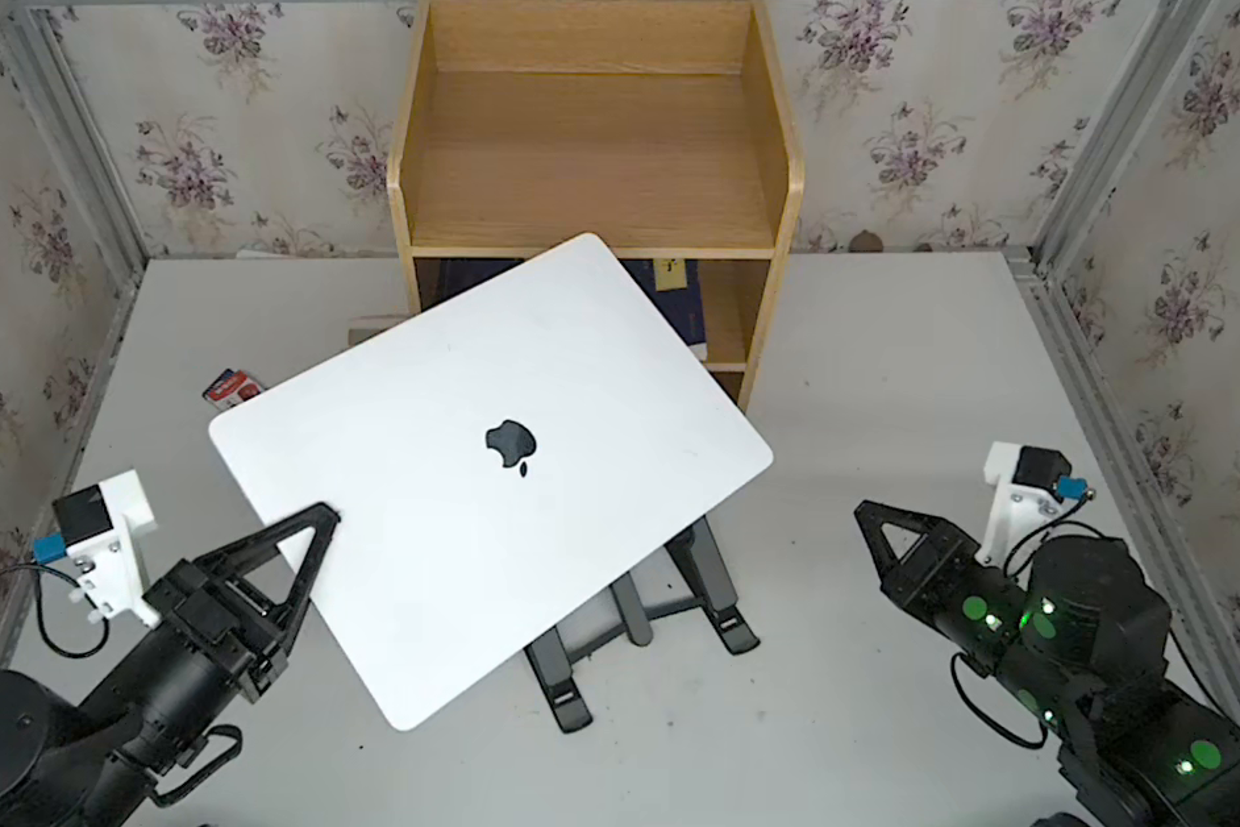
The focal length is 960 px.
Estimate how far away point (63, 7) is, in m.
1.012
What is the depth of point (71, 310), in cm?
112.9
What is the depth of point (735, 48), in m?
0.913
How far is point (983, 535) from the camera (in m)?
0.643
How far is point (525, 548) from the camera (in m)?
0.862
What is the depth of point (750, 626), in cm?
91.7
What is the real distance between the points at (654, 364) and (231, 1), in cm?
66.0
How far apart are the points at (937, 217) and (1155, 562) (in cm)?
48.1
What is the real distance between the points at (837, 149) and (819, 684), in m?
0.614
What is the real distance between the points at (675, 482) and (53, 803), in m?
0.387
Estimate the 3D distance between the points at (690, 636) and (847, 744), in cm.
16.3
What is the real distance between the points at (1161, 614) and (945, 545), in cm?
13.3
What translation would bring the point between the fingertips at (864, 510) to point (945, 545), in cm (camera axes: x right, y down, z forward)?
2.0, 0.5, -10.8
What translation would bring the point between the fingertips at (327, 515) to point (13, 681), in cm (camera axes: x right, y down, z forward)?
-9.6, 4.4, -15.0
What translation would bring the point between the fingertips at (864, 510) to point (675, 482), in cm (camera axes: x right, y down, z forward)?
-15.6, -3.5, -9.7
